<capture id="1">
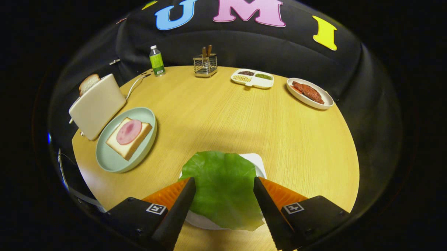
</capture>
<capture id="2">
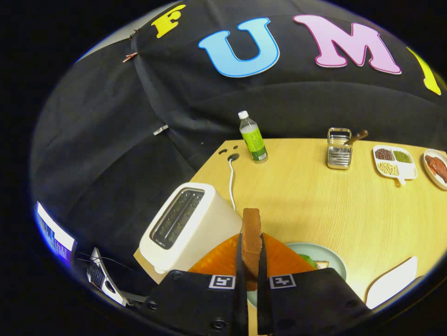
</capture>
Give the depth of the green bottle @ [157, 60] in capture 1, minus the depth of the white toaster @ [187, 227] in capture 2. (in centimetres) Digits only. 24.7
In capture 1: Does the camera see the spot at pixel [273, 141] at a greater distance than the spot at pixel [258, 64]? No
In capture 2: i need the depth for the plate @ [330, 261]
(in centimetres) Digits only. 17.7
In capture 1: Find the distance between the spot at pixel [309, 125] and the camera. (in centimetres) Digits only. 27.3
